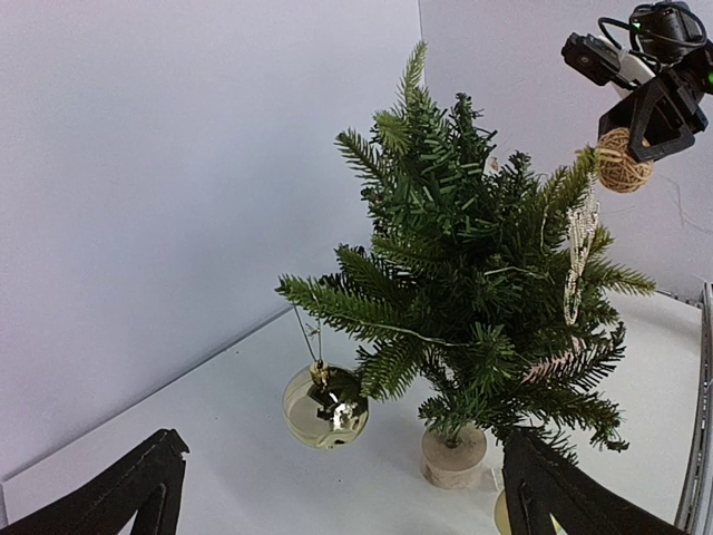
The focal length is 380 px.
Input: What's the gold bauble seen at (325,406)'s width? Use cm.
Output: About 5.3 cm, judging by the image.
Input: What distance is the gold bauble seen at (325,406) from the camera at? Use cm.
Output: Around 22.1 cm.
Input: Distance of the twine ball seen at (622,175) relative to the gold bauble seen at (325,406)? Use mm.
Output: ~287 mm
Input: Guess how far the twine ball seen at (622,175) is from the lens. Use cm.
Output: Roughly 24.9 cm.
